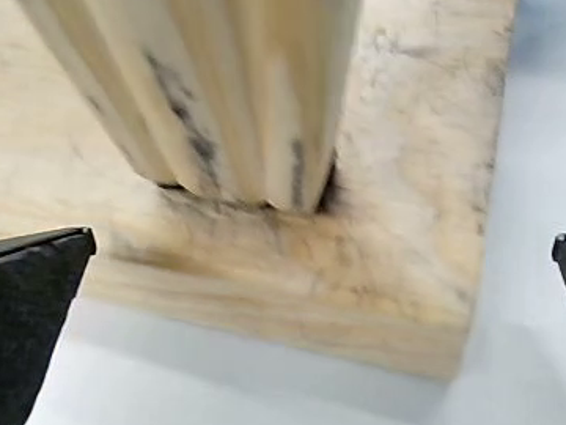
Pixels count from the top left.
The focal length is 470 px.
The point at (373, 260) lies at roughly 0.086 m from the camera.
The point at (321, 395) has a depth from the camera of 0.102 m.
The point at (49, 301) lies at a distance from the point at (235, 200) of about 0.039 m.
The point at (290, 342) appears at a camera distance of 0.110 m.
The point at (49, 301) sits 0.086 m from the camera.
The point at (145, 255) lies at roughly 0.104 m from the camera.
